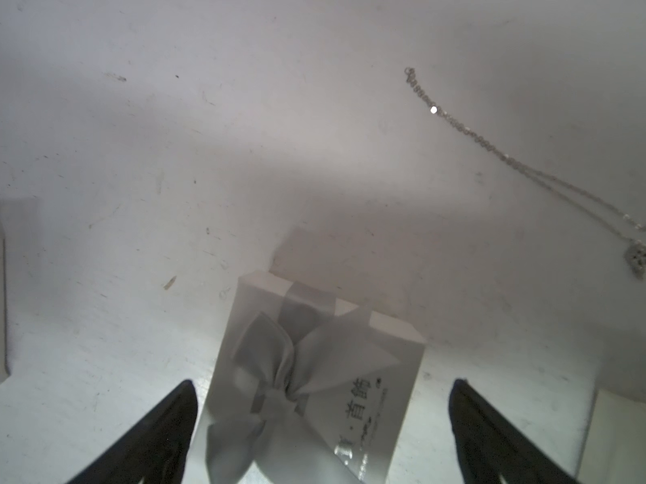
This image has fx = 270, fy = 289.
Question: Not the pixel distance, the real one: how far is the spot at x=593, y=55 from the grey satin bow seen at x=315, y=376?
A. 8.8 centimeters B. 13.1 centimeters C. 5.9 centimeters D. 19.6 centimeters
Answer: D

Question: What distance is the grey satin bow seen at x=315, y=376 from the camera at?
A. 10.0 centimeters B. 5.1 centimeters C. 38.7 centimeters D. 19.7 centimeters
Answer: A

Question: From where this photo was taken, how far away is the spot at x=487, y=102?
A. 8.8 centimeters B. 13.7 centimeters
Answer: B

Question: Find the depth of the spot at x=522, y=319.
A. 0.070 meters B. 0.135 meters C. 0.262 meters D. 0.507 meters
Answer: B

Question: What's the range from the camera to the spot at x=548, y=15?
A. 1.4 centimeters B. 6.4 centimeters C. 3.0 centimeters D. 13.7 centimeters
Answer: D

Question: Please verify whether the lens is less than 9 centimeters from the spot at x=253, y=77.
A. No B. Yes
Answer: A

